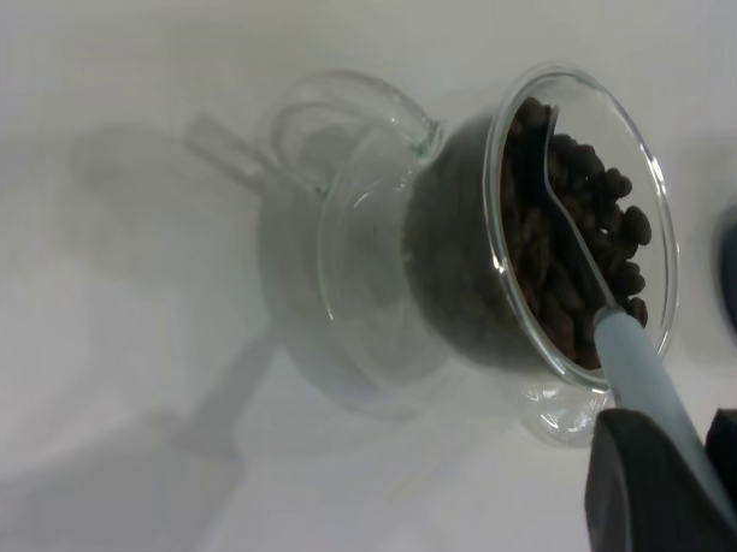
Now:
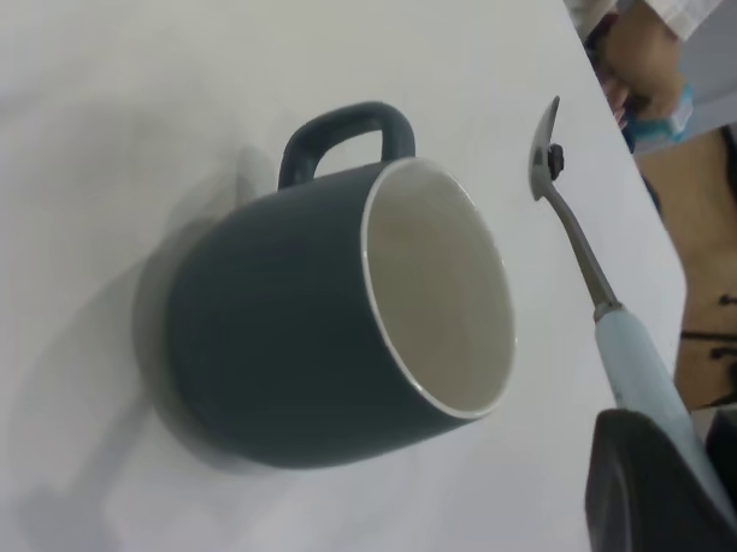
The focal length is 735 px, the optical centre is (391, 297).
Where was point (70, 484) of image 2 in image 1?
[678, 312]
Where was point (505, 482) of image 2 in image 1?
out of view
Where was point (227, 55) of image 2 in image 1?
out of view
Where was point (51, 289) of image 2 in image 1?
[682, 217]
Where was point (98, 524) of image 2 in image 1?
[684, 339]
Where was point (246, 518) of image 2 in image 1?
[731, 385]
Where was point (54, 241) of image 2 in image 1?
[685, 195]
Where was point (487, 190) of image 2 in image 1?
out of view
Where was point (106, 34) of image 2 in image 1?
[711, 103]
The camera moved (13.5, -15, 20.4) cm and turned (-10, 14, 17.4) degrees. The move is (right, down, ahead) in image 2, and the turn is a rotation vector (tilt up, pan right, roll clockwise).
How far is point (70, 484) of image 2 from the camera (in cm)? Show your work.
Match in image 1: (678, 312)
Lens distortion: small
With the camera's turn undone = (678, 312) rotated by (10, -14, -17.4) degrees = (464, 130)
Parallax in x = 464 − 70 = 394 px
Pixels from centre = 464 − 391 = 73 px
Depth = (focal length × move right − pixels from centre × move ahead) ÷ parallax = (735 × 13.5 − 73 × 20.4) ÷ 394 = (9922.5 − 1489.2) ÷ 394 = 8433.3 ÷ 394 = 21.4 cm
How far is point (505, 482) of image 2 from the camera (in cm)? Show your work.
Match in image 1: out of view, so can't triangulate
Depth ≈ 40.2 cm
